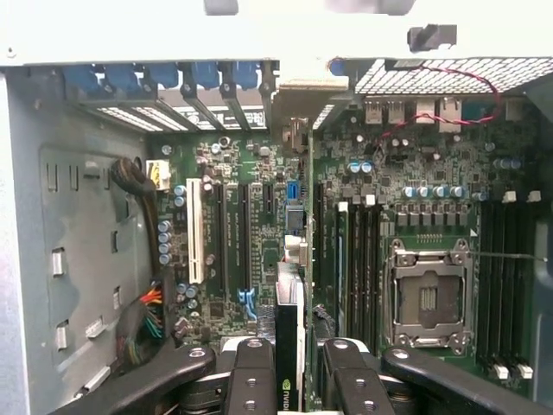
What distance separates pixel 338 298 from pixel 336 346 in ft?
0.602

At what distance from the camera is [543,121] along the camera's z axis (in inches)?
10.73

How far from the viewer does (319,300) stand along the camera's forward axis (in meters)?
0.290

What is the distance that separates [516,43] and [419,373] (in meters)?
0.130

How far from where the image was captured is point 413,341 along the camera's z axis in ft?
0.955

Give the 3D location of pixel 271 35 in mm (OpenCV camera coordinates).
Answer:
(-2, -69, 132)

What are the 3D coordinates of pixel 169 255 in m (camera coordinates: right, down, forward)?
(-0.089, 0.037, 0.286)

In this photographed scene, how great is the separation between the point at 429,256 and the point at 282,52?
0.223 metres

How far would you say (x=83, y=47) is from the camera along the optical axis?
5.20 inches

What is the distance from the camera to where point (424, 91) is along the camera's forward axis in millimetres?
237

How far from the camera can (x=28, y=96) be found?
15.0cm

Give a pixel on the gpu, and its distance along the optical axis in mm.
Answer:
(287, 381), 119 mm

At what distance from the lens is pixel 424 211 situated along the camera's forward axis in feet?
0.938

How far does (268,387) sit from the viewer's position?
8.2 cm

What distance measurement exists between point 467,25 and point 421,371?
0.128m

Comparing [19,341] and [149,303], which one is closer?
[19,341]

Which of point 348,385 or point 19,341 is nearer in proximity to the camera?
point 348,385

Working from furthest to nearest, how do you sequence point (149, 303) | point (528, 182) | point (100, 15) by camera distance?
point (528, 182)
point (149, 303)
point (100, 15)
